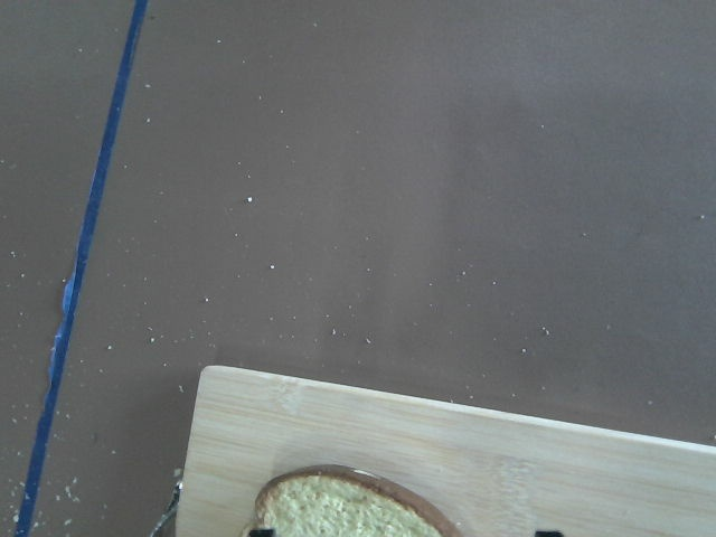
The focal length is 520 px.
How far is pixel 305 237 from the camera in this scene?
11.36 inches

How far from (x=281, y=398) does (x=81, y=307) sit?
153mm

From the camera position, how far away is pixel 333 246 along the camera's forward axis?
28.3cm

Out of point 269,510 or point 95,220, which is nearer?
point 269,510

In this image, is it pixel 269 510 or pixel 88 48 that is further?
pixel 88 48

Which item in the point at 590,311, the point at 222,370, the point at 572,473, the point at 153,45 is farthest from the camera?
the point at 153,45

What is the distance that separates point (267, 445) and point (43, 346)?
0.17 meters

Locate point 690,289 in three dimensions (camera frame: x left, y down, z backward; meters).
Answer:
(-0.151, 0.010, -0.235)

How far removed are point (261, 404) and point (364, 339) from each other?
6.2 cm

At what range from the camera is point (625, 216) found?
0.808ft

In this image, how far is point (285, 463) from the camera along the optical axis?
0.26m

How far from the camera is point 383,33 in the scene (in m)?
0.29

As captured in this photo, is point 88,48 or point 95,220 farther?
point 88,48

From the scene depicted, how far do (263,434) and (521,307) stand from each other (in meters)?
0.14

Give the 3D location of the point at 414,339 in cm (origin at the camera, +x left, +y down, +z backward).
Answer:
(-2.8, 3.7, -26.5)

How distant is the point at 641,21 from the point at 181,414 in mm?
319

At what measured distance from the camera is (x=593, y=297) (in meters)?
0.24

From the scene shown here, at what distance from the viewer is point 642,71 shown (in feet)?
0.83

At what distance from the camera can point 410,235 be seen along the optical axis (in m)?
0.27

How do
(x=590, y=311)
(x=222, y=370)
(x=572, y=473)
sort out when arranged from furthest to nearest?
(x=222, y=370) → (x=590, y=311) → (x=572, y=473)

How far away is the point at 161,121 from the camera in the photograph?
0.33m

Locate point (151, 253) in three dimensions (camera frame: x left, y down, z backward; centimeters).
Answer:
(12.6, -0.8, -31.4)

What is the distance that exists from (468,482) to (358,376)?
73mm
